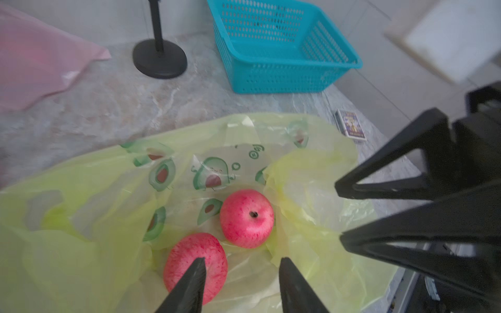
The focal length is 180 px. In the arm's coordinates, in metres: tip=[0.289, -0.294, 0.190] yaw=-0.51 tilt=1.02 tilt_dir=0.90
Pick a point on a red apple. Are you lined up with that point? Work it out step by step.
Red apple: at (246, 214)
Spot straight below the gripper: (217, 268)
Error right in the picture ≈ 0.029 m
Error up in the picture ≈ 0.054 m
Picture right, in the arm's axes = (cos(yaw), sin(yaw)) = (cos(-0.51), sin(-0.51)) = (0.873, -0.488)
Picture up, in the arm's axes = (-sin(yaw), cos(yaw)) = (0.488, 0.873)
Move = error right · picture right + error up · picture up = 0.029 · (0.873, -0.488) + 0.054 · (0.488, 0.873) = (0.052, 0.033) m
Goal = tip + move = (0.289, -0.294) + (0.052, 0.033) = (0.341, -0.261) m
Distance to move = √(0.052² + 0.033²) = 0.062 m
Lined up (within 0.02 m)? 0.062 ≥ 0.02, so no
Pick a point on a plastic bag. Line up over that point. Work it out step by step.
Plastic bag: at (44, 55)
Spot straight below the gripper: (217, 268)
Error right in the picture ≈ -0.263 m
Error up in the picture ≈ 0.241 m
Picture right, in the arm's axes = (cos(yaw), sin(yaw)) = (cos(-0.51), sin(-0.51)) = (0.873, -0.488)
Picture up, in the arm's axes = (-sin(yaw), cos(yaw)) = (0.488, 0.873)
Move = error right · picture right + error up · picture up = -0.263 · (0.873, -0.488) + 0.241 · (0.488, 0.873) = (-0.112, 0.339) m
Goal = tip + move = (0.289, -0.294) + (-0.112, 0.339) = (0.177, 0.045) m
Distance to move = √((-0.112)² + 0.339²) = 0.357 m
Lined up before moving (within 0.02 m)? 0.357 ≥ 0.02, so no
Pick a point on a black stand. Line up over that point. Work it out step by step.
Black stand: at (159, 58)
Spot straight below the gripper: (217, 268)
Error right in the picture ≈ -0.152 m
Error up in the picture ≈ 0.372 m
Picture right, in the arm's axes = (cos(yaw), sin(yaw)) = (cos(-0.51), sin(-0.51)) = (0.873, -0.488)
Picture up, in the arm's axes = (-sin(yaw), cos(yaw)) = (0.488, 0.873)
Move = error right · picture right + error up · picture up = -0.152 · (0.873, -0.488) + 0.372 · (0.488, 0.873) = (0.049, 0.399) m
Goal = tip + move = (0.289, -0.294) + (0.049, 0.399) = (0.338, 0.105) m
Distance to move = √(0.049² + 0.399²) = 0.402 m
Lined up before moving (within 0.02 m)? 0.402 ≥ 0.02, so no
